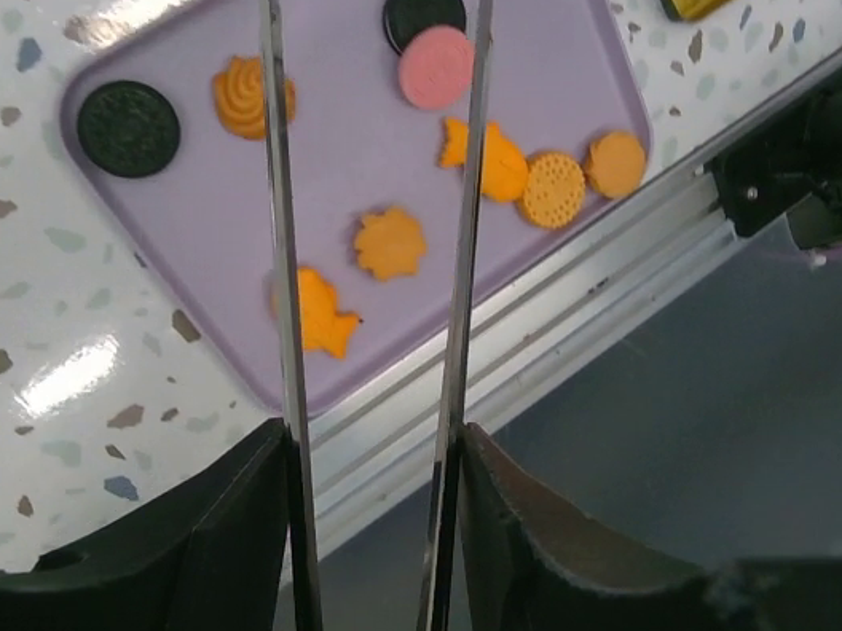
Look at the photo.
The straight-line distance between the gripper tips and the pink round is twenty-five centimetres.
